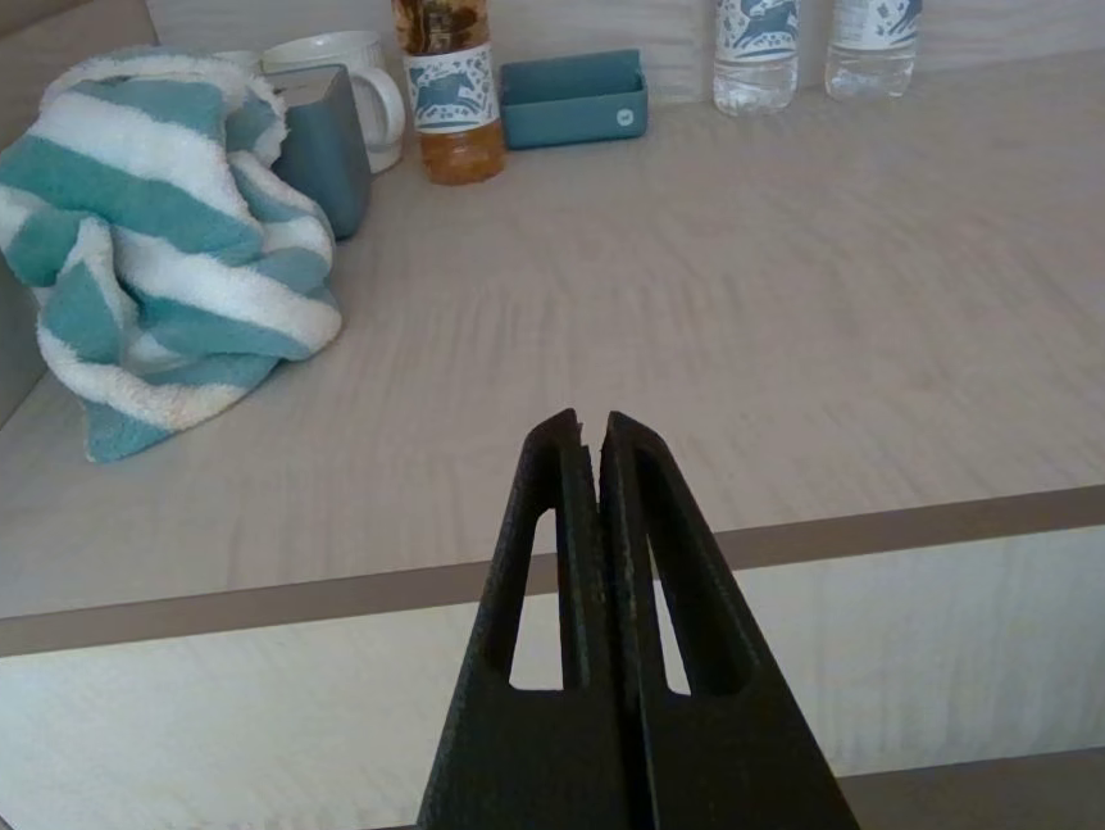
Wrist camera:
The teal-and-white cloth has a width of 13.5 centimetres.
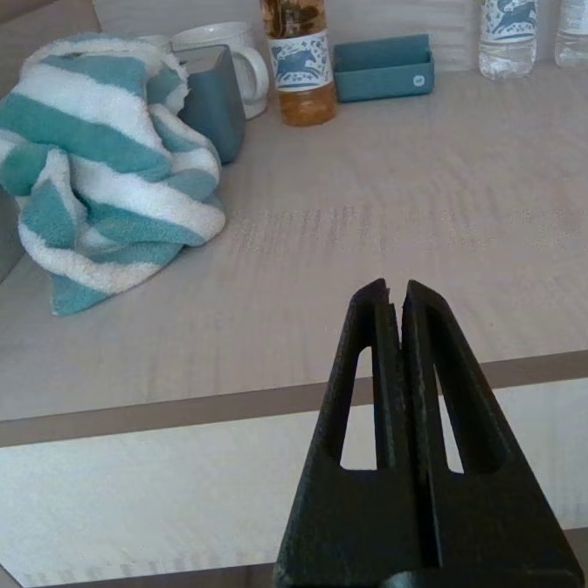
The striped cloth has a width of 13.6 centimetres.
